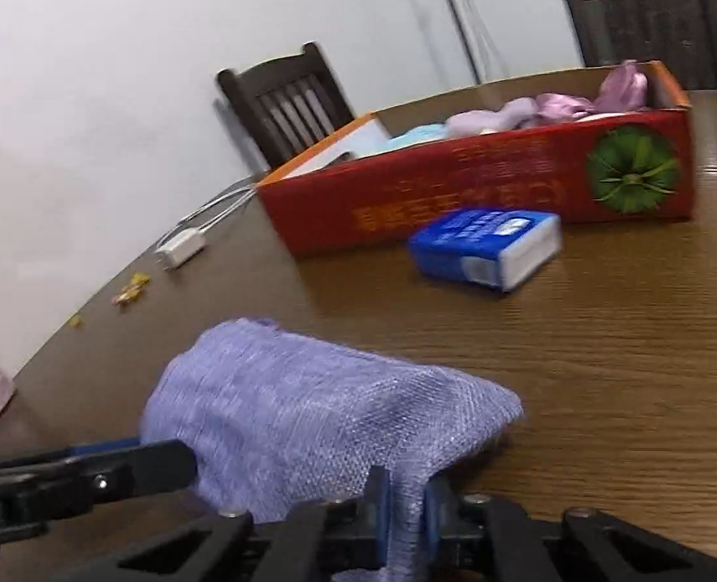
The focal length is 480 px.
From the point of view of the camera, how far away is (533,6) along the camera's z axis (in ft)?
5.117

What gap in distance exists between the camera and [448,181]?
30.6 centimetres

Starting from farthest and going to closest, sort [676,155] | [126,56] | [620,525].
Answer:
[126,56] > [676,155] > [620,525]

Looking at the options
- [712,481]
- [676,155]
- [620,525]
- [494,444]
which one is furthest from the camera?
[676,155]

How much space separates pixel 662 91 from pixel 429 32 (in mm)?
1747

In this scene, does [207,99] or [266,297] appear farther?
[207,99]

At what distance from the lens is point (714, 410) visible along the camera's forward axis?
0.134 meters

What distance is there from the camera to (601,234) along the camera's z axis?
262mm

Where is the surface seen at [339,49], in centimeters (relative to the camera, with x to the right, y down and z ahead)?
(-7.5, -74.2, 134.2)

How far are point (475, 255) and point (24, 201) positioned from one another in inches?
27.53

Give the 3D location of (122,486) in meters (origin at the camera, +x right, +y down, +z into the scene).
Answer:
(-0.082, 0.062, 0.139)

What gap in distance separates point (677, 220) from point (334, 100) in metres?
1.095

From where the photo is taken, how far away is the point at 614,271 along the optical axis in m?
0.228

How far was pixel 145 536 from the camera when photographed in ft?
0.650

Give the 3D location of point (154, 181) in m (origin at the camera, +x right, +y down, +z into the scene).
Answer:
(-0.378, -0.213, 0.825)

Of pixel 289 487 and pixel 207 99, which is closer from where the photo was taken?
pixel 289 487

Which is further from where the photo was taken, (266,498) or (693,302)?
(693,302)

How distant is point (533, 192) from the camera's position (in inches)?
11.20

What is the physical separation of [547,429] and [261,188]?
303mm

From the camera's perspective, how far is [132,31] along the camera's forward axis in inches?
30.19

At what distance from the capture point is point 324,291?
0.338m

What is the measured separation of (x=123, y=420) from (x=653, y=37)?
4.438ft

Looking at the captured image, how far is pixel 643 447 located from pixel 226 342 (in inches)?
6.41
